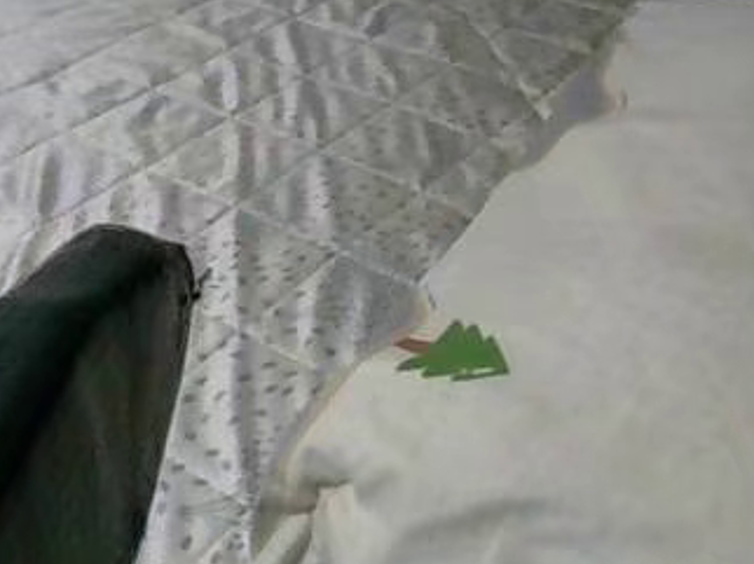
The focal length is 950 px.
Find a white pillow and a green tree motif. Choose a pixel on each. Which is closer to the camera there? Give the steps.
White pillow: at (731, 399), depth ≈ 37.5 cm
Green tree motif: at (457, 349), depth ≈ 41.5 cm
Depths: 37.5 < 41.5
Answer: white pillow
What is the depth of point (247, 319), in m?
0.609
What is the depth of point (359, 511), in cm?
39.1
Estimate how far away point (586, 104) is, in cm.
58.9
